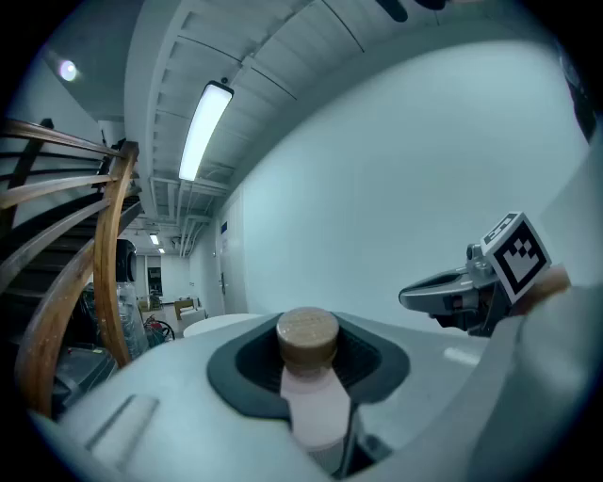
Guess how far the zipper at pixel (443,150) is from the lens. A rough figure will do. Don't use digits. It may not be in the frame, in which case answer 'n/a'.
n/a
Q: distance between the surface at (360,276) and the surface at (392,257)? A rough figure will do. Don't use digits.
sixteen centimetres
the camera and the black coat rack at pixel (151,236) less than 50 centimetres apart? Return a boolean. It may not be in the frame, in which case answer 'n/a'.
n/a
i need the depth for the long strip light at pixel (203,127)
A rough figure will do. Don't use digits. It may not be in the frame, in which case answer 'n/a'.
seventy-three centimetres
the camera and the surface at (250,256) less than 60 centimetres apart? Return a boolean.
false
